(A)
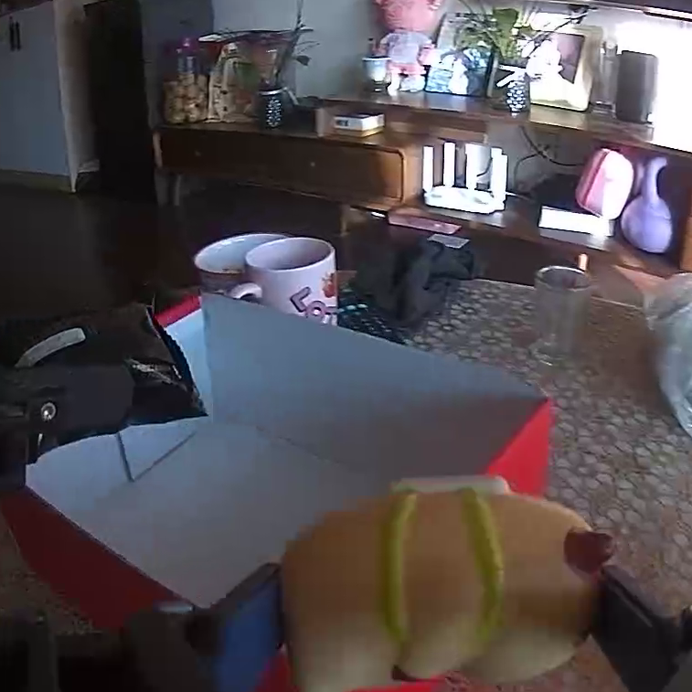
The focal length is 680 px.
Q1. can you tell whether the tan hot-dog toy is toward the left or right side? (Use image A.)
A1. Right.

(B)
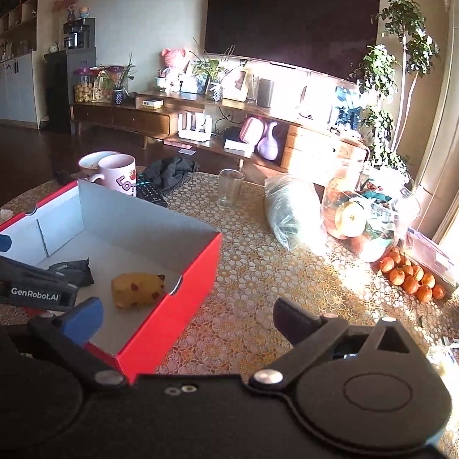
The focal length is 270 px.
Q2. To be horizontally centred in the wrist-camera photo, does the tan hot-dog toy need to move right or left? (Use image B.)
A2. Right.

